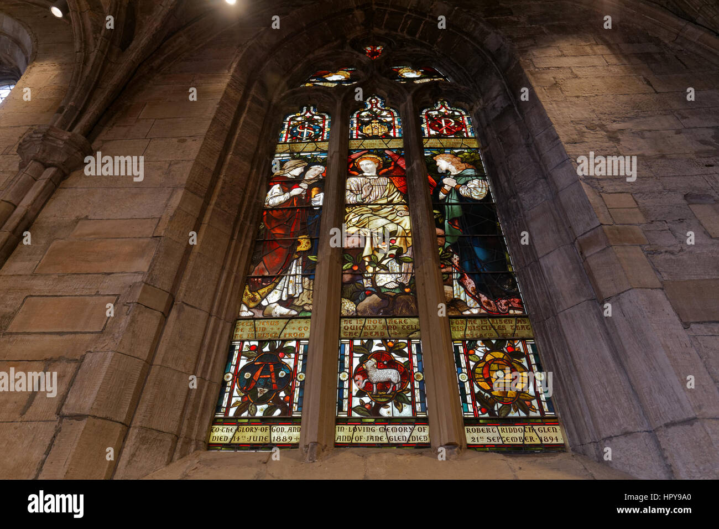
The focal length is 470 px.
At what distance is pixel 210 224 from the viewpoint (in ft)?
13.1

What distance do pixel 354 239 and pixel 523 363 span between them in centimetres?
178

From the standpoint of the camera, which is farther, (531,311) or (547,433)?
(531,311)

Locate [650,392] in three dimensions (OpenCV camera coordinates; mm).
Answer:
(1679, 740, 2744)

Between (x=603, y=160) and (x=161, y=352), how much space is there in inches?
146

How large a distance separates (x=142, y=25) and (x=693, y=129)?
19.2 feet

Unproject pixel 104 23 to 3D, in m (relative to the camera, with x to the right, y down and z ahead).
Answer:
(-2.77, -2.61, 5.16)

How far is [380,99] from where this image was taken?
606 cm

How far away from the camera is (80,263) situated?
344cm

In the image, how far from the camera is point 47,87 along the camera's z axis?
16.4 feet

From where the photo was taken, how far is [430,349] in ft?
11.2

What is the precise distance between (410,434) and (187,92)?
4.17 m

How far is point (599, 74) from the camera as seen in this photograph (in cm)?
490

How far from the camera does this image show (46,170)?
4.02 m

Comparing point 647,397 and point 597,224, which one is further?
point 597,224

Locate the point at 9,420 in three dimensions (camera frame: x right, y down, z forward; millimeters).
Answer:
(-1970, 878, 2670)

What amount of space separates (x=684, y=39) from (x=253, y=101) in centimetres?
493

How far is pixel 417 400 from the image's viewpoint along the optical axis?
3277 millimetres

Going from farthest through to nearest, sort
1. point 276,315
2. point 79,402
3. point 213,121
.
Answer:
1. point 213,121
2. point 276,315
3. point 79,402

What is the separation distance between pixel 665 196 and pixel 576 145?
83cm

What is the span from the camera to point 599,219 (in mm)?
3473
